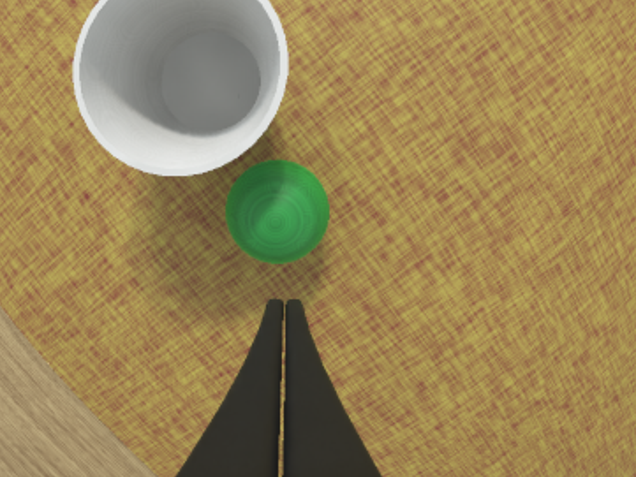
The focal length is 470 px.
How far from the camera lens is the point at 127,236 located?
27.1 centimetres

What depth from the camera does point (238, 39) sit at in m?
0.242

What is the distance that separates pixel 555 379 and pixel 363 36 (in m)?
0.272

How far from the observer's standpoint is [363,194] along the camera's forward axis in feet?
0.892

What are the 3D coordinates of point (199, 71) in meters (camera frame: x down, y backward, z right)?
(-0.094, -0.246, -0.065)

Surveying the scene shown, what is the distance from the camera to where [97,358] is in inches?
11.44

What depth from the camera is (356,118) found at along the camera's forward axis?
0.261m

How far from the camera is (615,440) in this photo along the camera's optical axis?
334mm

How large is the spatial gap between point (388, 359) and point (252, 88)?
0.187 meters

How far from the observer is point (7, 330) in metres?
1.015

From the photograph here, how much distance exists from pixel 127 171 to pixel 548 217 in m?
0.264

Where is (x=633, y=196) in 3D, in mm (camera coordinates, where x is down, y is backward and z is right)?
(-27, -281, 222)

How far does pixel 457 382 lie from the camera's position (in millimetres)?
306

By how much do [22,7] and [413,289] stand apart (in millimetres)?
306

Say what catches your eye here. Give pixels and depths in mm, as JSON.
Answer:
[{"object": "ball", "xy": [277, 212], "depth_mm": 218}, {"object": "cup", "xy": [180, 67], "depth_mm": 245}]
